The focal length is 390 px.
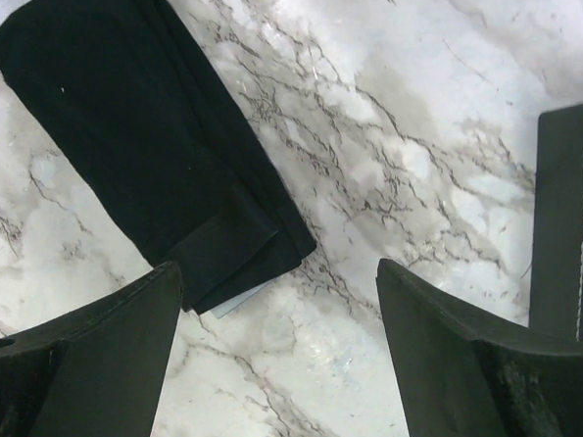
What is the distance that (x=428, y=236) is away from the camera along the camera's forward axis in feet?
0.69

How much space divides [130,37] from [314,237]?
0.14m

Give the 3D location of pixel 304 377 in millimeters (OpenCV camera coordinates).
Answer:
(8, 96, 232)

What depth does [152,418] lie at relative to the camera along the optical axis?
11.8cm

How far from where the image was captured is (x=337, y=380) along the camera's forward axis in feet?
0.75

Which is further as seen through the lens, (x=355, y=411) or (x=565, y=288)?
(x=355, y=411)

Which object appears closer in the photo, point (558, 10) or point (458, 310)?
point (458, 310)

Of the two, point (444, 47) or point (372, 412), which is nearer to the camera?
point (444, 47)

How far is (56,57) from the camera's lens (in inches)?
7.70

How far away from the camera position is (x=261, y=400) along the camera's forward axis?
238 mm

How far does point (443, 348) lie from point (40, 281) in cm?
25.5

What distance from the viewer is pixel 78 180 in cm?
23.2

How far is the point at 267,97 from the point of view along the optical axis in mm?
210

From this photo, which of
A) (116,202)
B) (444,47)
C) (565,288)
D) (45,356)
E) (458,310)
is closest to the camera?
(45,356)

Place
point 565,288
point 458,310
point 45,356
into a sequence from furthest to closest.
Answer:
point 565,288 > point 458,310 > point 45,356

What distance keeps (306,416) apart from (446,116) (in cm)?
19.3

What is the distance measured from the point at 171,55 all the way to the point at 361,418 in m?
0.23

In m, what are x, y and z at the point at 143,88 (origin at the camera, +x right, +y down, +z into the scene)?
(-0.076, -0.067, 0.197)

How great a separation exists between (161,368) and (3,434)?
0.212 feet

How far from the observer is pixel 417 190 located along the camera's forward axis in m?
0.21

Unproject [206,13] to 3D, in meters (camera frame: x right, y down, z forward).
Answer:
(-0.046, -0.111, 0.207)

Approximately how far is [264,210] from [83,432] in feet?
0.44

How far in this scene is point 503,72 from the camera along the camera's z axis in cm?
19.2
